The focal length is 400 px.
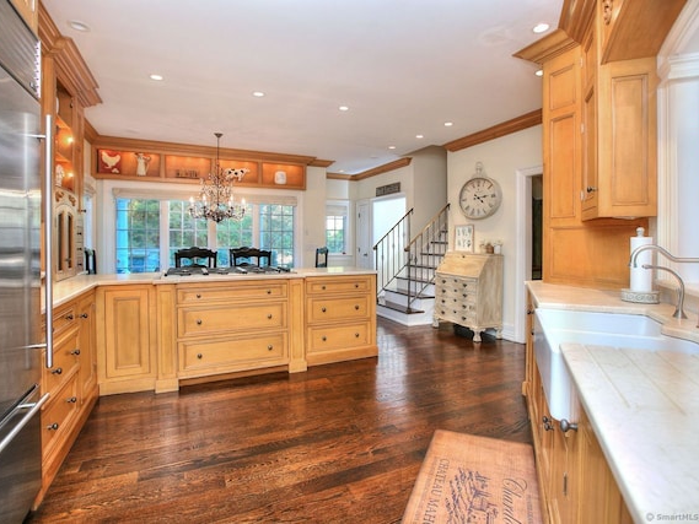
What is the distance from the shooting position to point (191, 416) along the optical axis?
8.99ft

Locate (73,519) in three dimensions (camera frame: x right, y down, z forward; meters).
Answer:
(-1.18, 1.10, 1.72)

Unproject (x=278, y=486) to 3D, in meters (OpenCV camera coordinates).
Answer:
(-0.34, 1.09, 1.94)

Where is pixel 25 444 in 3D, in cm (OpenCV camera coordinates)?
(-119, 67, 148)

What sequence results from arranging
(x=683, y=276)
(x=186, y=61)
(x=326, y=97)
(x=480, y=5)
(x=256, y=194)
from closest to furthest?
1. (x=683, y=276)
2. (x=480, y=5)
3. (x=186, y=61)
4. (x=326, y=97)
5. (x=256, y=194)

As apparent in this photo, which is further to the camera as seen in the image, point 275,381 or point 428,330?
point 428,330

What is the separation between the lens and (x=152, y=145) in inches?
231

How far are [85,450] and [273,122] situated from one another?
3.79 metres

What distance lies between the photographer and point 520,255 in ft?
15.3

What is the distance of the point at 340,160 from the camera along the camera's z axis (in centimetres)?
699

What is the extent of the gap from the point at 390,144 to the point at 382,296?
2584 millimetres

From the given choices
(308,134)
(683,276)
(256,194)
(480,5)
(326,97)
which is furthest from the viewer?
(256,194)

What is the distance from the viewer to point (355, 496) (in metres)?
1.86

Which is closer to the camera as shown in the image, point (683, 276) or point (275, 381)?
point (683, 276)

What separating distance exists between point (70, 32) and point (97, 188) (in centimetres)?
340

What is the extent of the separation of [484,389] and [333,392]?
1.21m

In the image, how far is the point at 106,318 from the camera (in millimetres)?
3050

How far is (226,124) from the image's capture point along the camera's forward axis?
4.93 meters

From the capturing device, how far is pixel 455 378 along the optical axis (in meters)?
3.44

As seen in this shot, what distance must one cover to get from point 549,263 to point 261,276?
2.35m

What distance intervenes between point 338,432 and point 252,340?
1.35 m

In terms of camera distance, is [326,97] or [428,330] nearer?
[326,97]

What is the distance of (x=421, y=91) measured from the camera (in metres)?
3.76
